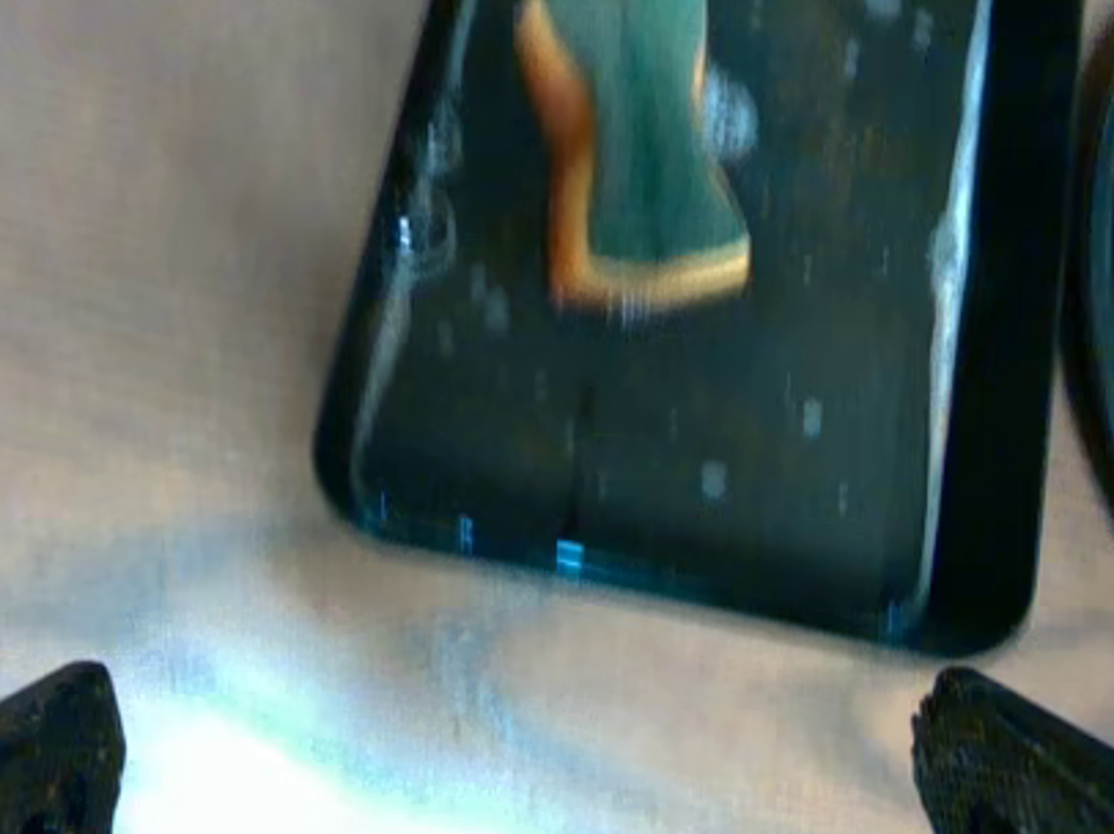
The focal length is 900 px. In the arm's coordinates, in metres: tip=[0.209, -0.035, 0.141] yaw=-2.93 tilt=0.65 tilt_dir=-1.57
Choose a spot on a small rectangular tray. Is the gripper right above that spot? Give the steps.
Small rectangular tray: pixel (761, 454)
Going straight down, the gripper lands at: (427, 621)
Error right in the picture: about 0.095 m
Error up in the picture: about 0.048 m
Picture right, in the arm's axes = (cos(yaw), sin(yaw)) = (cos(-2.93), sin(-2.93)) = (-0.978, -0.210)
Picture up, in the arm's axes = (-sin(yaw), cos(yaw)) = (0.210, -0.978)
Move = error right * picture right + error up * picture up = 0.095 * (-0.978, -0.210) + 0.048 * (0.210, -0.978) = (-0.083, -0.067) m
New position = tip + move = (0.209, -0.035) + (-0.083, -0.067) = (0.126, -0.102) m
Distance to move = sqrt((-0.083)^2 + (-0.067)^2) = 0.107 m
Lined up (within 0.02 m)? 0.107 >= 0.02, so no
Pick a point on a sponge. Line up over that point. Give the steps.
Sponge: pixel (651, 242)
Going straight down, the gripper lands at: (427, 621)
Error right in the picture: about 0.056 m
Error up in the picture: about 0.102 m
Picture right, in the arm's axes = (cos(yaw), sin(yaw)) = (cos(-2.93), sin(-2.93)) = (-0.978, -0.210)
Picture up, in the arm's axes = (-sin(yaw), cos(yaw)) = (0.210, -0.978)
Move = error right * picture right + error up * picture up = 0.056 * (-0.978, -0.210) + 0.102 * (0.210, -0.978) = (-0.033, -0.112) m
New position = tip + move = (0.209, -0.035) + (-0.033, -0.112) = (0.176, -0.147) m
Distance to move = sqrt((-0.033)^2 + (-0.112)^2) = 0.117 m
Already lined up (within 0.02 m)? 0.117 >= 0.02, so no
